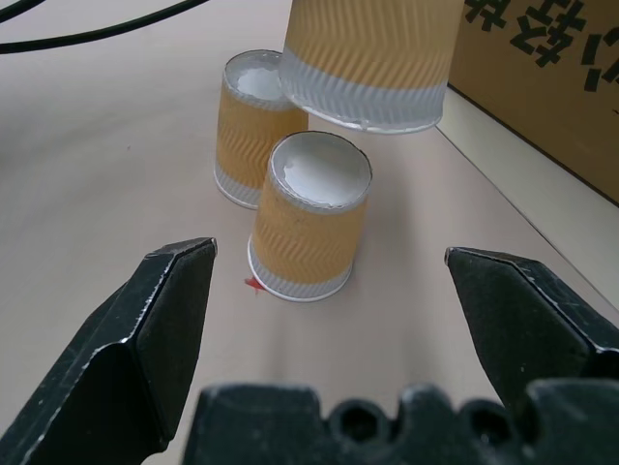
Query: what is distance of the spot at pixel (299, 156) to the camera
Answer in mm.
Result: 194 mm
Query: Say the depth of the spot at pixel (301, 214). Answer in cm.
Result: 18.4 cm
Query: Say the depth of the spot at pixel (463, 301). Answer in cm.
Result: 9.8 cm
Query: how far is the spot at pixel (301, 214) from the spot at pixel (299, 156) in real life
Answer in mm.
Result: 32 mm
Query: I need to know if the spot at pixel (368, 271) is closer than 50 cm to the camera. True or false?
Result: true
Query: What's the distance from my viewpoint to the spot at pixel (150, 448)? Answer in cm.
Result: 6.7 cm
